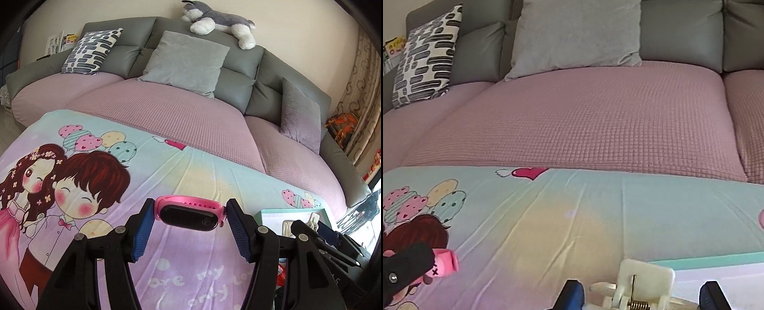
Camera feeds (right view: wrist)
From where the camera is, is the spot at (507, 230) the more distant one compared to the pink-covered grey sofa located at (588, 120)? Reply YES or NO. NO
From where the camera is, is the spot at (714, 212) the more distant one compared to the spot at (648, 96)? Reply YES or NO. NO
From where the camera is, is the spot at (413, 224) the more distant one compared to the spot at (698, 15)? Reply YES or NO. NO
From where the camera is, is the spot at (641, 58) the more distant one compared to the spot at (678, 91)? Reply YES or NO. YES
